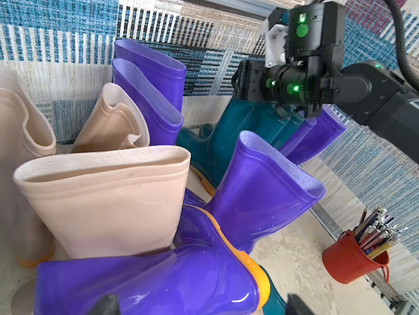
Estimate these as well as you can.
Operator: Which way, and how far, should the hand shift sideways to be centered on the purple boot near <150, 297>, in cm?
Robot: 5.1 cm left
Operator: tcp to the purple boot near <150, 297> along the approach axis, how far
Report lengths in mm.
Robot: 93 mm
